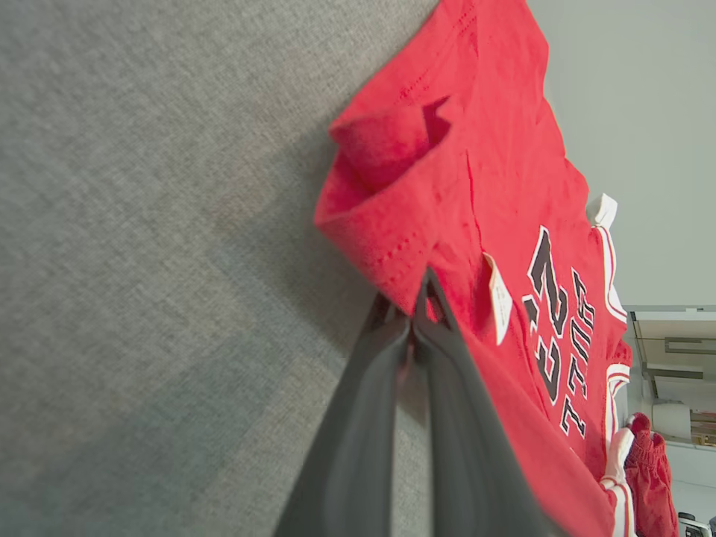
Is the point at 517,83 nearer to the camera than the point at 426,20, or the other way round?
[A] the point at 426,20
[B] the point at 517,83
[A] the point at 426,20
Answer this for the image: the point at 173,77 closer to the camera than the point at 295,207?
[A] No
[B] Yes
[B] Yes
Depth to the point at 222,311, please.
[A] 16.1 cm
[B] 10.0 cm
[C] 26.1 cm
[B] 10.0 cm
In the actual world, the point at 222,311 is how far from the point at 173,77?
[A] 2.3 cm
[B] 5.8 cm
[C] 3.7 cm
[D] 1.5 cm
[B] 5.8 cm
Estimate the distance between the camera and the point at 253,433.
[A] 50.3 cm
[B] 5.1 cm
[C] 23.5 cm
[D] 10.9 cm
[D] 10.9 cm
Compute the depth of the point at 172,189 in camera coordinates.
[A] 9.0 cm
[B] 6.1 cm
[A] 9.0 cm
